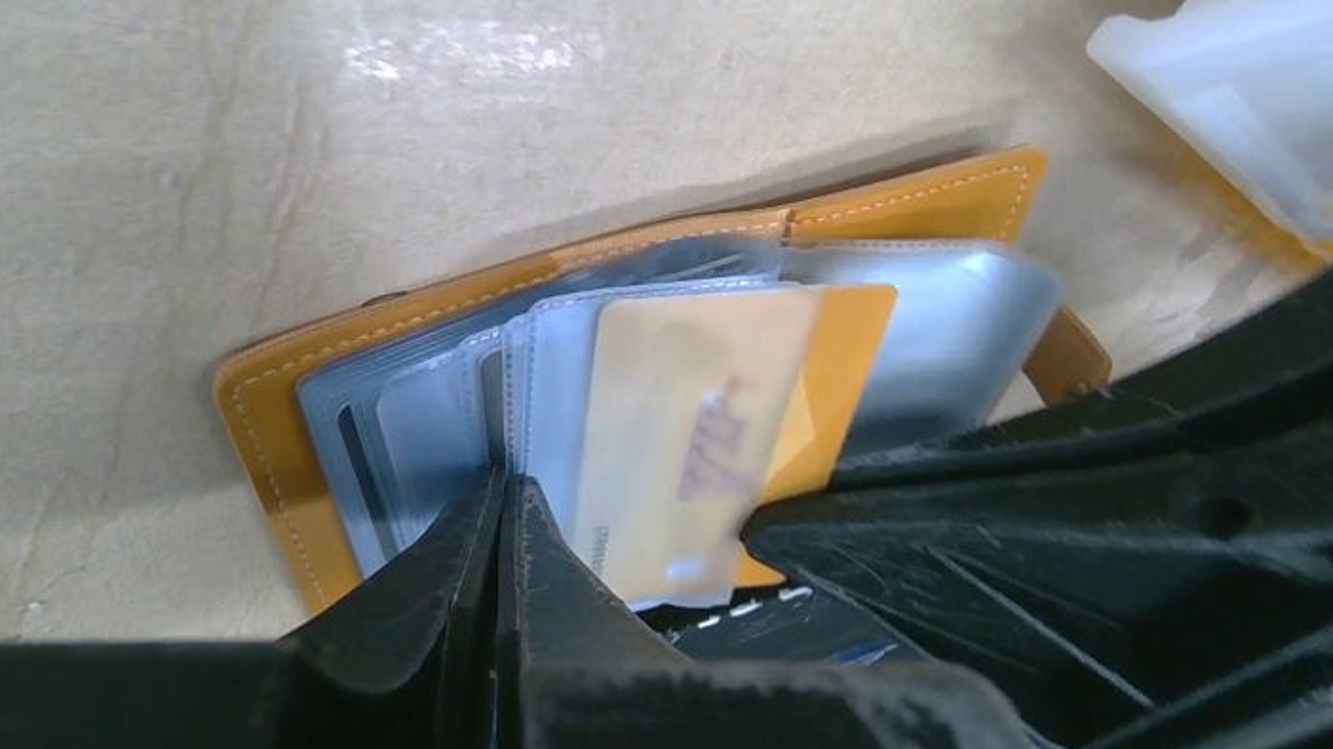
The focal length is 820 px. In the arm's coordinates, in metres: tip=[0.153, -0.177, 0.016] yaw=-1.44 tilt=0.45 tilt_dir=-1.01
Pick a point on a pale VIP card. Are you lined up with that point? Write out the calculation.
Pale VIP card: pixel (698, 354)
Where the gripper would land: (476, 437)
Gap right in the picture: about 0.037 m
Gap up in the picture: about 0.021 m
Picture right, in the arm's axes = (cos(yaw), sin(yaw)) = (cos(-1.44), sin(-1.44)) = (0.130, -0.991)
Picture up, in the arm's axes = (-sin(yaw), cos(yaw)) = (0.991, 0.130)
Move = gap right * picture right + gap up * picture up = 0.037 * (0.130, -0.991) + 0.021 * (0.991, 0.130) = (0.026, -0.034) m
Goal = tip + move = (0.153, -0.177) + (0.026, -0.034) = (0.179, -0.211) m
Length of the move = sqrt(0.026^2 + (-0.034)^2) = 0.043 m
Lined up (within 0.02 m)? 0.043 >= 0.02, so no
